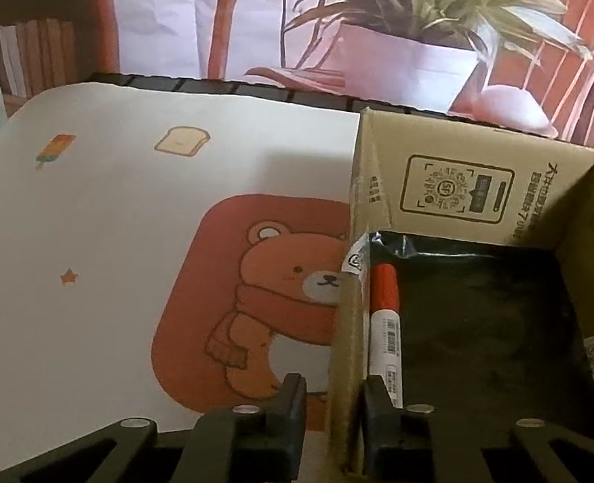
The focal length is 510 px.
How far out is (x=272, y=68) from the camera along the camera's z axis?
1.707 ft

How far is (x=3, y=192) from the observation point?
0.362 meters

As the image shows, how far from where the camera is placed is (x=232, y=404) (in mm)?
244

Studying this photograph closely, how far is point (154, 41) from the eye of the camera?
1.700 ft

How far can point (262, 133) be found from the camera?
441mm

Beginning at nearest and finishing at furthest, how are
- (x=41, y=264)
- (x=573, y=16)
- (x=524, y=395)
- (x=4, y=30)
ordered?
(x=524, y=395), (x=41, y=264), (x=573, y=16), (x=4, y=30)

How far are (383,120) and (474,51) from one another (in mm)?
274

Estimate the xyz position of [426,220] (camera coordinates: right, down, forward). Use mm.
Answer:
(78, -13, 299)

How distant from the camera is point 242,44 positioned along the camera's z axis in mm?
508

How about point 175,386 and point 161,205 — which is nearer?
point 175,386

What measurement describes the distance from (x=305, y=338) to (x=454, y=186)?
0.400 ft

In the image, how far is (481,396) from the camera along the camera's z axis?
23.2 centimetres

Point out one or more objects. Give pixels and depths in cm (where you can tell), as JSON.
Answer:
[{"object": "red-capped marker", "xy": [384, 323]}, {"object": "table", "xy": [68, 215], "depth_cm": 34.5}]

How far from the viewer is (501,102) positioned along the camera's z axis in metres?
0.495

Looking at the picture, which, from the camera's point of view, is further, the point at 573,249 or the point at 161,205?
the point at 161,205

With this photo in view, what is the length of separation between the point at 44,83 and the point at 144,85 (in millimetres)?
165

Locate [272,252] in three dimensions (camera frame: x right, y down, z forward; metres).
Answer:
(-0.016, 0.007, 0.328)

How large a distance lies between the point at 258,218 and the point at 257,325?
0.309 ft
